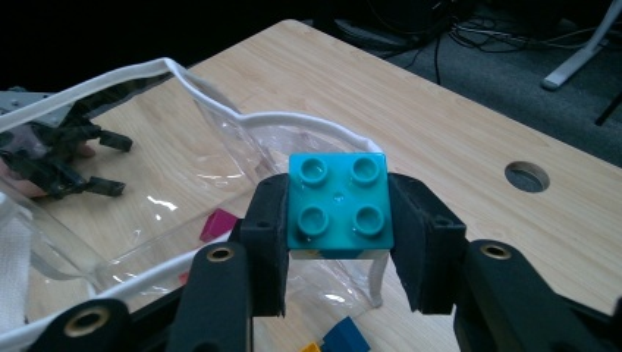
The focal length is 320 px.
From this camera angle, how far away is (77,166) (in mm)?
458

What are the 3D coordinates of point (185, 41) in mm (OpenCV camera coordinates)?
(-533, -574, 1353)

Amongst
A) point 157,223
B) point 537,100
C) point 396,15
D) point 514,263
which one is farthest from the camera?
point 396,15

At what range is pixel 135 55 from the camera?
1.261 meters

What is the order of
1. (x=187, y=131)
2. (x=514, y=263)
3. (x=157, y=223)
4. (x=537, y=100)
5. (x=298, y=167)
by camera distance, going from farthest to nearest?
1. (x=537, y=100)
2. (x=187, y=131)
3. (x=157, y=223)
4. (x=298, y=167)
5. (x=514, y=263)

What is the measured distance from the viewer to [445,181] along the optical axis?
0.391 m

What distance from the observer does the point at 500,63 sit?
1519 millimetres

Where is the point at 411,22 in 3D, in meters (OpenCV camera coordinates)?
(0.496, -0.754, 1.558)

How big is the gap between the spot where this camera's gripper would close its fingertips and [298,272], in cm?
24.3

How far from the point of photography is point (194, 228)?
1.245 ft

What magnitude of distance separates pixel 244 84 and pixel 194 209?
0.823 feet

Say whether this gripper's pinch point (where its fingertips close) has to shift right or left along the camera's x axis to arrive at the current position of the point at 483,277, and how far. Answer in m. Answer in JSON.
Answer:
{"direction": "right", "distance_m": 0.025}

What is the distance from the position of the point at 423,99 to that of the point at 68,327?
1.654 ft

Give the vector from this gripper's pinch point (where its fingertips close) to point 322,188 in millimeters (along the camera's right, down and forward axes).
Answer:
(-5, -3, -8)

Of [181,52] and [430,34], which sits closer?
[181,52]

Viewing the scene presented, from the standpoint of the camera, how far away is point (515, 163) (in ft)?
1.319

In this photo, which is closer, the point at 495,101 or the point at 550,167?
the point at 550,167

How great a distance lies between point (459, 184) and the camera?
1.267 ft

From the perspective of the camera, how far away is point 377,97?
19.56 inches

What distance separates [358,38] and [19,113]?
1.651 m

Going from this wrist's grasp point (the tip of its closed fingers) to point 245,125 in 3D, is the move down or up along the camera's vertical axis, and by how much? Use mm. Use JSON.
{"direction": "up", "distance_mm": 38}

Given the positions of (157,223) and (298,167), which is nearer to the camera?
(298,167)

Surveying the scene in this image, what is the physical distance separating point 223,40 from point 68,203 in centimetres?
123.6

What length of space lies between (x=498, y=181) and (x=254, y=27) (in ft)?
4.698

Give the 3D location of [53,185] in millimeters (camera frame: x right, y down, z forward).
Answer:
(-289, 11, 356)

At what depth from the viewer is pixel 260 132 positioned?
8.06 inches
